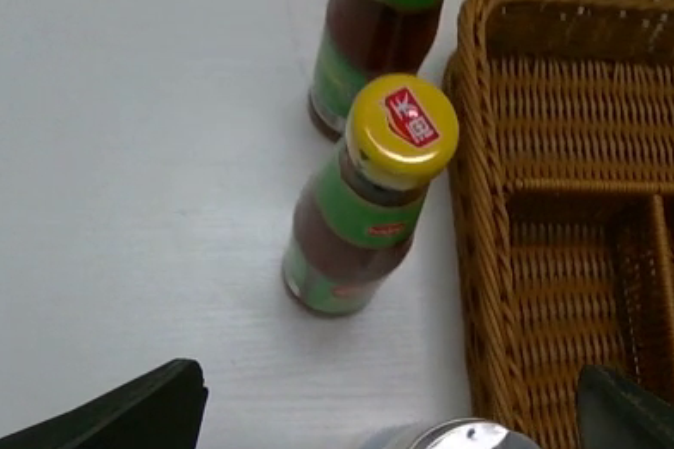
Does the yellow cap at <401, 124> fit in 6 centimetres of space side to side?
Yes.

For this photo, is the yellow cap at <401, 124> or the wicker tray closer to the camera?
The yellow cap.

